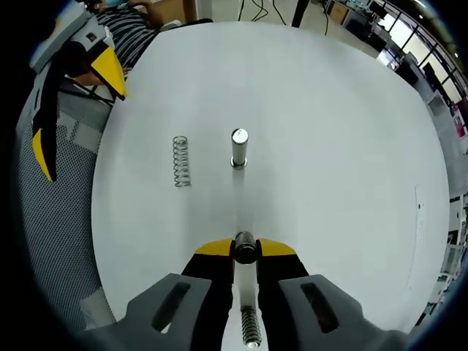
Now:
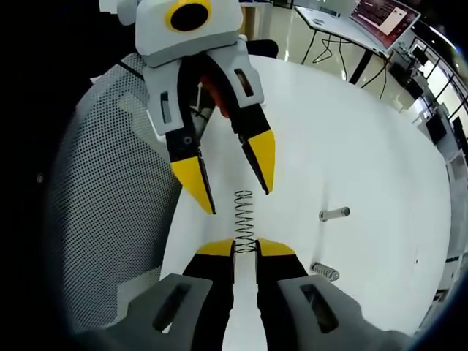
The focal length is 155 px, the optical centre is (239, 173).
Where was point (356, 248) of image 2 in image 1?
[314, 200]
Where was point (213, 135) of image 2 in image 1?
[115, 114]
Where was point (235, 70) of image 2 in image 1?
moved
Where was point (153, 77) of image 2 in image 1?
moved
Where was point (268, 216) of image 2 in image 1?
[161, 177]
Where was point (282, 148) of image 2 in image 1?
[176, 98]
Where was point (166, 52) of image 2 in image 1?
moved
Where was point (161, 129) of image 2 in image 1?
moved
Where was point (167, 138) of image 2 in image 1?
moved
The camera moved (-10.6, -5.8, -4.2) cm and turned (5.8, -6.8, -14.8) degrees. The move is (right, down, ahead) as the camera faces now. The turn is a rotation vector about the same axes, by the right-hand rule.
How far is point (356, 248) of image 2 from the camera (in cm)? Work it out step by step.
In image 1: (314, 200)
Lens distortion: too large to triangulate
Depth ≈ 17.8 cm
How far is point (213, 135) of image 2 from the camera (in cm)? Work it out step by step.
In image 1: (115, 114)
Lens distortion: too large to triangulate
Depth ≈ 25.0 cm
